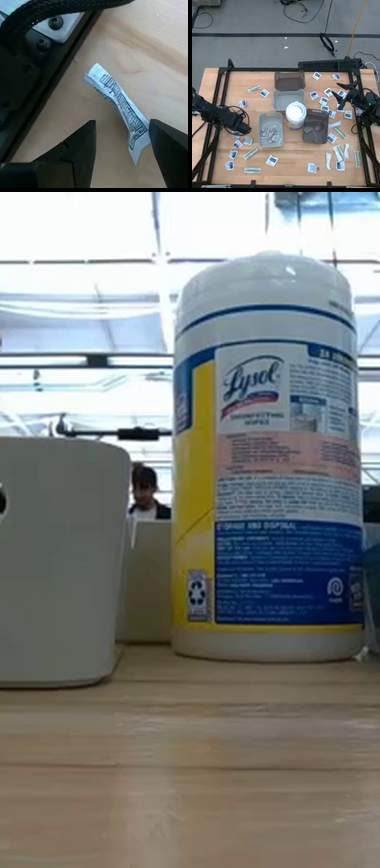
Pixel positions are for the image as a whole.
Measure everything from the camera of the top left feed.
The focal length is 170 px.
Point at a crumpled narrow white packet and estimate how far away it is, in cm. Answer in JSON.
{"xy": [130, 116], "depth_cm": 10.8}
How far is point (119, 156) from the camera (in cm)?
10.7
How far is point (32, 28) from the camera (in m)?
0.098
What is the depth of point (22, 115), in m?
0.099
